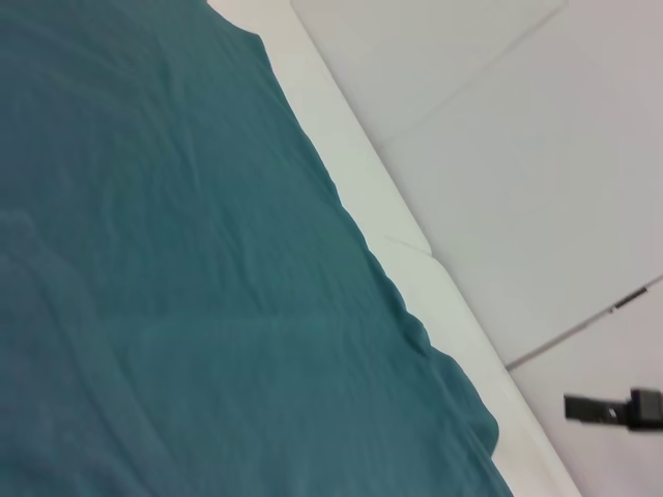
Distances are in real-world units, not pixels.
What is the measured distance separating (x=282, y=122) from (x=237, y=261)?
287 mm

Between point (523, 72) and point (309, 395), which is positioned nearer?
point (309, 395)

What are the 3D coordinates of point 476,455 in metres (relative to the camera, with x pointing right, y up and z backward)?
(0.122, -0.164, -0.513)

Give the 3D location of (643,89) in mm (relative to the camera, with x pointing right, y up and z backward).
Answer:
(394, 202, -787)

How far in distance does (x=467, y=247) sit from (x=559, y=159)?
16.8 cm

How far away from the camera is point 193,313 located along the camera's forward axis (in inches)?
13.51

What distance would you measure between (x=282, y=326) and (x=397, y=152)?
620mm

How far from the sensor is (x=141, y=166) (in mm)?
392

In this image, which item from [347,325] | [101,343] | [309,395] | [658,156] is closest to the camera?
[101,343]

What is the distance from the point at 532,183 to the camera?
2.791 feet

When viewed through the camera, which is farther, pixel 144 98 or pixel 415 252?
pixel 415 252

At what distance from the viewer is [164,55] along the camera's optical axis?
0.52 metres

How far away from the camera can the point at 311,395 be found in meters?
0.39

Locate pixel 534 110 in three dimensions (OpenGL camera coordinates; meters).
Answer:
(0.283, 0.193, -0.859)

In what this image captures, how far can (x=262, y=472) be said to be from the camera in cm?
31.2

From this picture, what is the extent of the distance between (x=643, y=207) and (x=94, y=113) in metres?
0.65

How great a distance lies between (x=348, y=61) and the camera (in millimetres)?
1038

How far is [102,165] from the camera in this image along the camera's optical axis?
35.8cm

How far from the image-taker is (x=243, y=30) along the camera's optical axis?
0.73 metres

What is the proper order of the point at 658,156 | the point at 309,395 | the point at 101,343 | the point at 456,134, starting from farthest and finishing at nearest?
1. the point at 456,134
2. the point at 658,156
3. the point at 309,395
4. the point at 101,343

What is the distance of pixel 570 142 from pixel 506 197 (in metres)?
0.11

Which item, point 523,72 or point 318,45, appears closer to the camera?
point 523,72

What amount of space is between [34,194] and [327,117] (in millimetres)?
601
